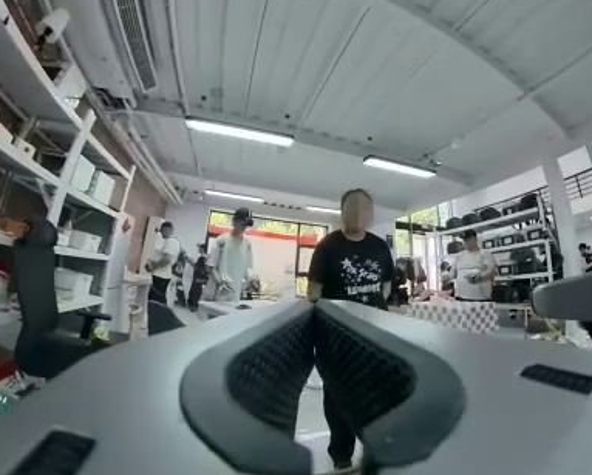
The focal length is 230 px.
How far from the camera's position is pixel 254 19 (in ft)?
4.354

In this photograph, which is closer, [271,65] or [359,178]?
[271,65]

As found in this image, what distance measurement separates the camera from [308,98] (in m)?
2.235

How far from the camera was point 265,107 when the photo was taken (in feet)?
8.032

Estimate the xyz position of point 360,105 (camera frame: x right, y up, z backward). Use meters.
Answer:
(0.730, 1.464, -2.268)

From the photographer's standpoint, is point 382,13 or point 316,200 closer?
point 382,13

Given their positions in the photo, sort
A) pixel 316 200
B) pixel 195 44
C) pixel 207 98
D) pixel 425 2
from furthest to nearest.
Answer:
1. pixel 316 200
2. pixel 207 98
3. pixel 195 44
4. pixel 425 2

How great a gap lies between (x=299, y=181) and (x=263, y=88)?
2.487 metres

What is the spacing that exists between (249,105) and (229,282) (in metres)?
1.972

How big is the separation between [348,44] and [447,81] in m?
1.104

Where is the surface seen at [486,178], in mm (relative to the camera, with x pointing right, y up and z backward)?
(3377, 908, -3285)

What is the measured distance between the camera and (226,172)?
438.1cm

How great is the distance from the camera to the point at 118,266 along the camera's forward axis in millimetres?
2355

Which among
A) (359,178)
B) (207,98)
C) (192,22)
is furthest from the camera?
(359,178)

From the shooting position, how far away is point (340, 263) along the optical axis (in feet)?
3.830

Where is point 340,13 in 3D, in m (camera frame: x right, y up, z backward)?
(0.320, 1.663, -1.219)

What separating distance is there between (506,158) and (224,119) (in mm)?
4366

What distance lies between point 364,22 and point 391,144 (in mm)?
1943

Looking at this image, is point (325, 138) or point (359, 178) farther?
point (359, 178)

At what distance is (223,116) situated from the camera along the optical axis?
8.481 feet

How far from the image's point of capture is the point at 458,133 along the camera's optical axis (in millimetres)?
2482

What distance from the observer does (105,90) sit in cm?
180.3

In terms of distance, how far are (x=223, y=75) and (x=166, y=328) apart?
2.283 metres
